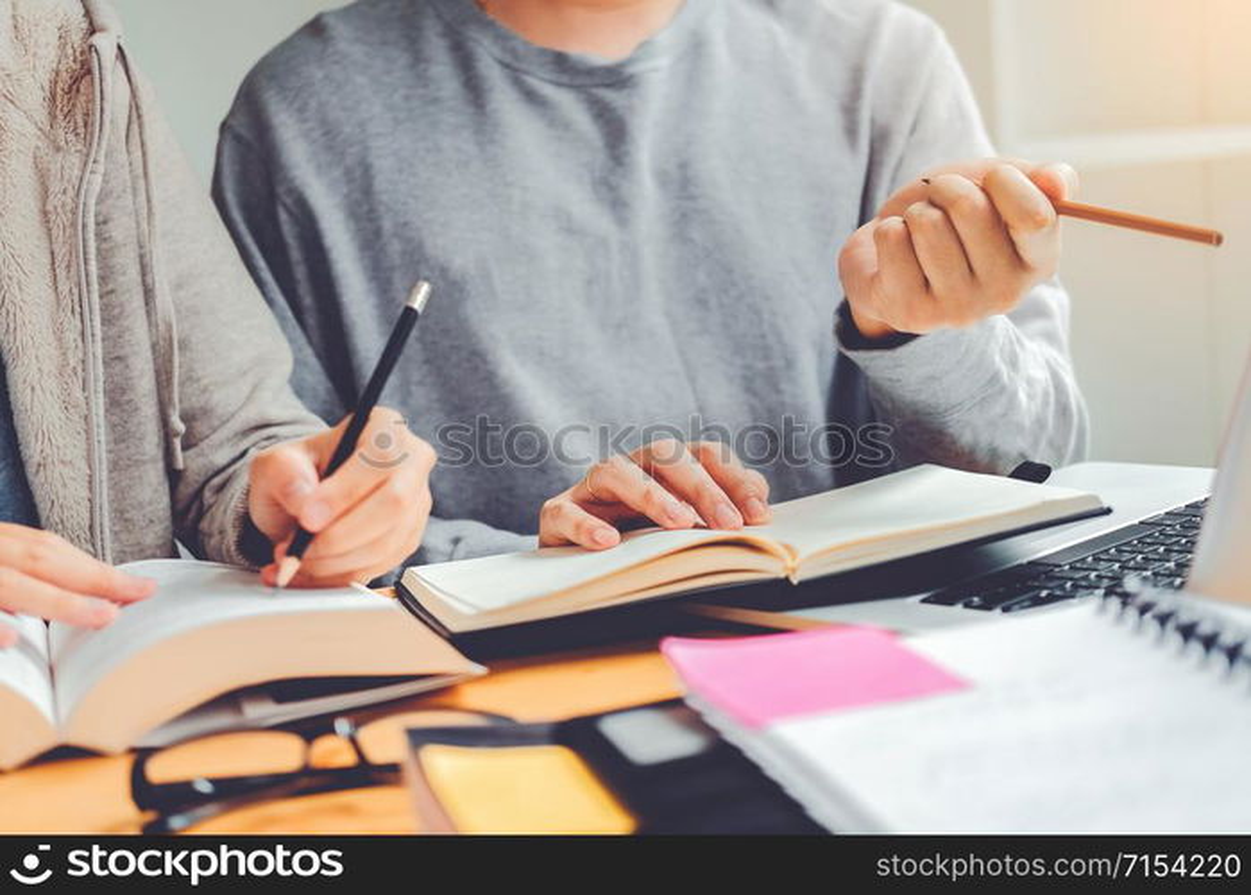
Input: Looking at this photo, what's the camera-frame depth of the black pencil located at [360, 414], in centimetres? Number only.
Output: 75.6
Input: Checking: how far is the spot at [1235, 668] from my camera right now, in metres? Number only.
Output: 0.539
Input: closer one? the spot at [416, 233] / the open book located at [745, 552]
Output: open book located at [745, 552]
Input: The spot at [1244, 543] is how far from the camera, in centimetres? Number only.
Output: 61.0
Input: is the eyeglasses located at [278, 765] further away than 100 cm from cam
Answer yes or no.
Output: no
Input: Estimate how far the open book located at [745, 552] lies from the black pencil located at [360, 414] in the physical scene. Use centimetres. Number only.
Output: 16.9
